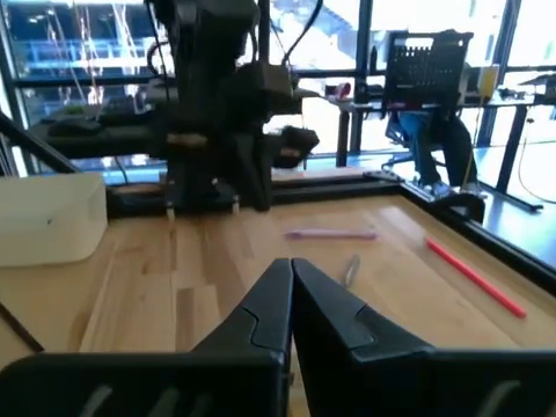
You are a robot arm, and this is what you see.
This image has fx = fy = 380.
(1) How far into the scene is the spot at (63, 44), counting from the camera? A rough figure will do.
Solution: about 3.0 m
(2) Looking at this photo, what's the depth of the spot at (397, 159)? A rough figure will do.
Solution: about 3.6 m
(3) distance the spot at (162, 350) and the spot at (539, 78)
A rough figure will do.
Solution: about 3.1 m
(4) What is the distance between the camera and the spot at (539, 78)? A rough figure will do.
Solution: about 2.6 m
